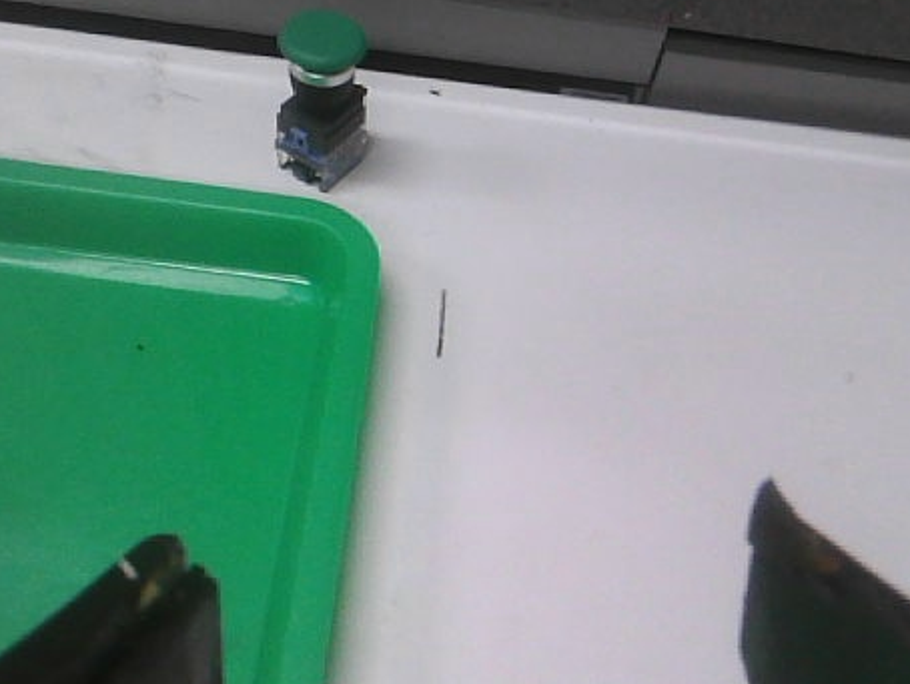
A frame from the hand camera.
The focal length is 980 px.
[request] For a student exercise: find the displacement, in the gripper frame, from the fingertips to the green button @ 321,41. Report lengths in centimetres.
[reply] left: 6.3, up: 3.7 and forward: 34.7
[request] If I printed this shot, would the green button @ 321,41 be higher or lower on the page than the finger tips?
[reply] higher
